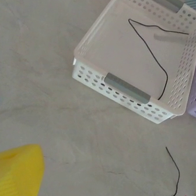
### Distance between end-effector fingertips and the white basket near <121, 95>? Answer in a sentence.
Distance from the claw tips to the white basket near <121, 95> is estimated at 31.2 centimeters.

